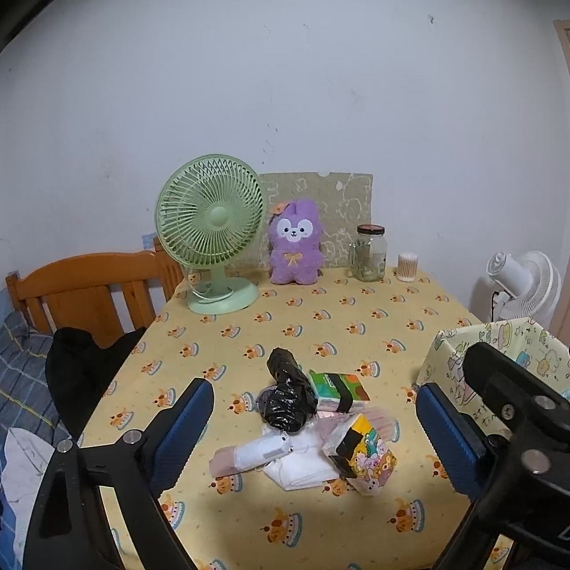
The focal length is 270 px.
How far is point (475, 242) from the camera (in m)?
0.80
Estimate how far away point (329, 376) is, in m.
0.33
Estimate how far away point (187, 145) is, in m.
0.58
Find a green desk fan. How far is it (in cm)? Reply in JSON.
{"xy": [211, 202], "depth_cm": 42.3}
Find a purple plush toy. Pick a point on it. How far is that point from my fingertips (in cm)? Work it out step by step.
Where the fingertips would meet: pixel (312, 377), depth ≈ 13.1 cm
Purple plush toy: pixel (296, 260), depth ≈ 65.7 cm
Forward = object depth - fingertip depth = 65.7 - 13.1 = 52.6 cm
Right of the fingertips ≈ -4.1 cm
Down from the fingertips ≈ -14.9 cm
Distance = √(forward² + right² + down²) = √(52.6² + (-4.1)² + (-14.9)²) = 54.8 cm
